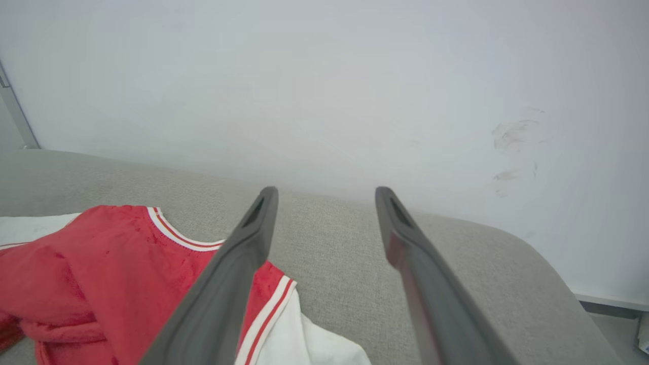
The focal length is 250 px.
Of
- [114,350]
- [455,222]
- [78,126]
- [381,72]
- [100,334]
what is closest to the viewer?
[114,350]

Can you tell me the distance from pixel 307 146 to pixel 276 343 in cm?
44.4

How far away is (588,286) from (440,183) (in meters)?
0.52

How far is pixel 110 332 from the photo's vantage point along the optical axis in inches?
6.51

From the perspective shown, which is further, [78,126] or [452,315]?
[78,126]

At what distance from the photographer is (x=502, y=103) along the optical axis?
0.47 meters

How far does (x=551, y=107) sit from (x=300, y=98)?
19.60 inches

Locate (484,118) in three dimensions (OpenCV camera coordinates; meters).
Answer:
(0.325, -0.123, 0.492)

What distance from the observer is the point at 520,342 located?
0.761 ft

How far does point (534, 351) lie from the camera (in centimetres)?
22.6

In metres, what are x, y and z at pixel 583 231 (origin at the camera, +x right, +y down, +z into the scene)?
(0.614, 0.121, 0.555)

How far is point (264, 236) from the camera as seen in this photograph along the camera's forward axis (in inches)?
3.42

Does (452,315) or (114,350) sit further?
(114,350)

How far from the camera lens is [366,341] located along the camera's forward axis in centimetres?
22.0

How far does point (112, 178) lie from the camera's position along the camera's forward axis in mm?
424

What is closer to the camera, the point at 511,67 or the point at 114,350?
the point at 114,350

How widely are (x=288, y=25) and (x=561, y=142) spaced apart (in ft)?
1.96

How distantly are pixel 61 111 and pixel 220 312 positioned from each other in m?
1.03

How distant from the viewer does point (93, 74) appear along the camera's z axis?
2.050ft

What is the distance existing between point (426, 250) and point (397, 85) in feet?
1.60

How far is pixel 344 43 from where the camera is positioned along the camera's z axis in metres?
0.48

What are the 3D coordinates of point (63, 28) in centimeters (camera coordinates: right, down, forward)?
(-65.7, -38.4, 58.2)

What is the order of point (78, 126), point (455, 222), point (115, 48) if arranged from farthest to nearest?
point (78, 126) → point (115, 48) → point (455, 222)
